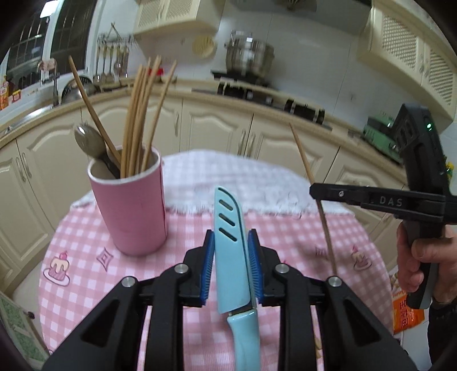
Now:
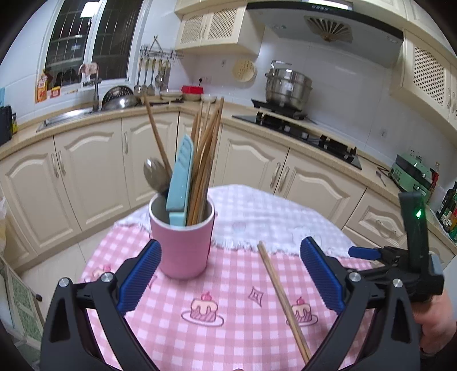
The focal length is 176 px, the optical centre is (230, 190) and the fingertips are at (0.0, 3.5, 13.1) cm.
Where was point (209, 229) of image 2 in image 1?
[155, 184]
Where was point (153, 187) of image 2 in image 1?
[88, 154]
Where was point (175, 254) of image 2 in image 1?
[121, 218]
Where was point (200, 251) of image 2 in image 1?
[151, 214]
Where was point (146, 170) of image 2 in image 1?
[78, 137]
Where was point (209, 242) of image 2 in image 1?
[161, 203]
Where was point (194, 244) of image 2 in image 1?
[138, 203]
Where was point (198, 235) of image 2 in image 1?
[138, 189]
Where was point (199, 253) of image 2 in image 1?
[150, 217]
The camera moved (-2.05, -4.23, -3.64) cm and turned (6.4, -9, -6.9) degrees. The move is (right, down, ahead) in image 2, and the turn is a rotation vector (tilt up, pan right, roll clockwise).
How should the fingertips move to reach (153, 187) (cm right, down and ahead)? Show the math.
Match in image 1: (88, 154)
Lens distortion: too large to triangulate
Depth by eye ≈ 20.7 cm
Right of the camera ≈ -9.7 cm
Down from the camera ≈ -0.4 cm
Offset = (right, down, depth) − fingertips = (-9.7, -0.4, 20.7) − (0.0, 3.5, 13.1) = (-9.7, -3.9, 7.6) cm
Between the fingers? no
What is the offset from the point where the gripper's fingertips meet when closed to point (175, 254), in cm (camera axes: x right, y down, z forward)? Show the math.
Match in image 1: (121, 218)
Lens distortion: too large to triangulate
Depth by eye ≈ 19.4 cm
Right of the camera ≈ -6.5 cm
Down from the camera ≈ 7.6 cm
Offset = (right, down, depth) − fingertips = (-6.5, 7.6, 19.4) − (0.0, 3.5, 13.1) = (-6.5, 4.1, 6.3) cm
Between the fingers? no
